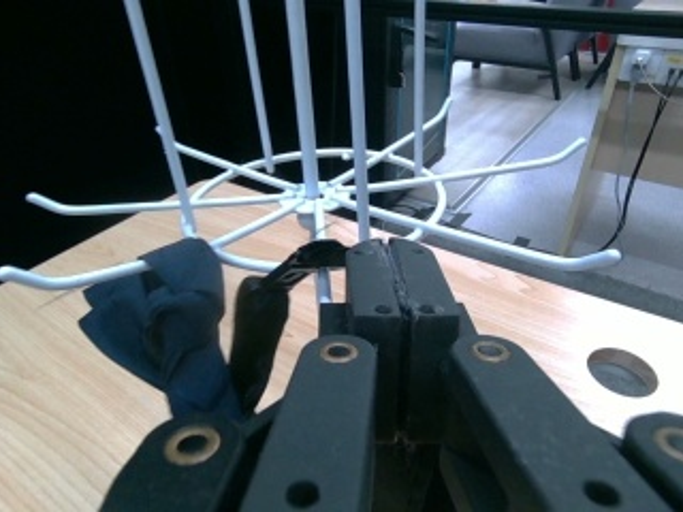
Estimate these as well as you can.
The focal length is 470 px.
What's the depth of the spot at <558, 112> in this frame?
263.1 centimetres.

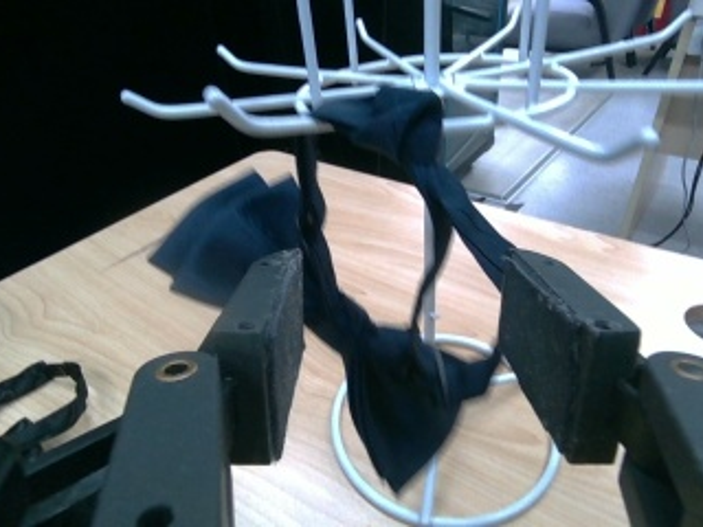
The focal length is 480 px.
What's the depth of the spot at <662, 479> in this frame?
6.3 centimetres.

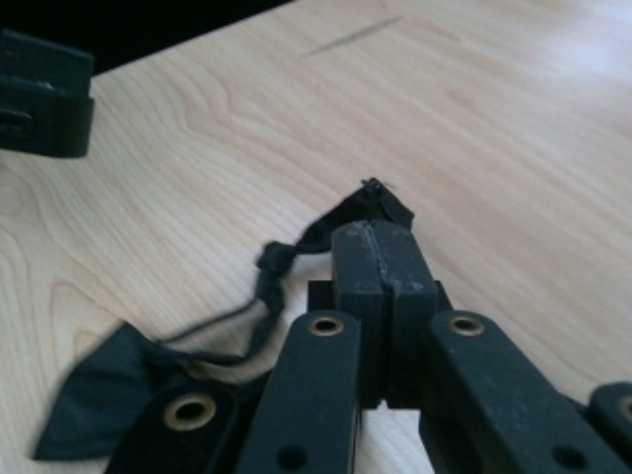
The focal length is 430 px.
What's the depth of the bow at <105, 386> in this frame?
14.4 centimetres.

